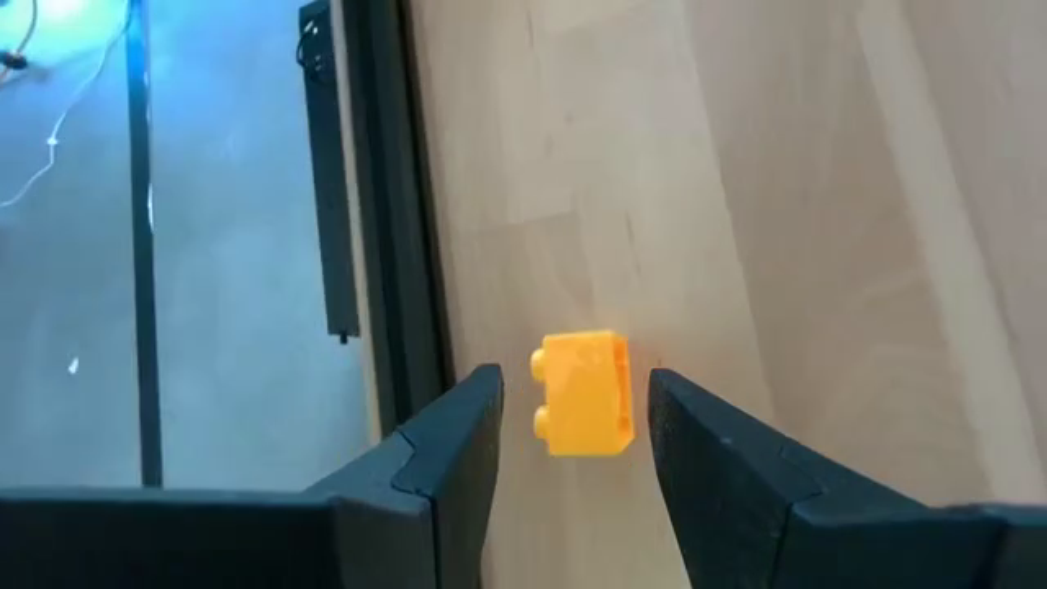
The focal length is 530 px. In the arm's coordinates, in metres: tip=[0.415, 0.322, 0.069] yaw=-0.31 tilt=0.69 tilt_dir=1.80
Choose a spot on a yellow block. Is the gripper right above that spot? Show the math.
Yellow block: pixel (584, 393)
Spot straight below the gripper: (613, 398)
Gap right in the picture ≈ -0.008 m
Gap up in the picture ≈ 0.001 m
Picture right, in the arm's axes = (cos(yaw), sin(yaw)) = (cos(-0.31), sin(-0.31)) = (0.952, -0.305)
Picture up, in the arm's axes = (-sin(yaw), cos(yaw)) = (0.305, 0.952)
Move = gap right × picture right + gap up × picture up = -0.008 × (0.952, -0.305) + 0.001 × (0.305, 0.952) = (-0.007, 0.003) m
Goal = tip + move = (0.415, 0.322) + (-0.007, 0.003) = (0.408, 0.325) m
Distance to move = √((-0.007)² + 0.003²) = 0.008 m
Lined up (within 0.02 m)? 0.008 < 0.02, so yes
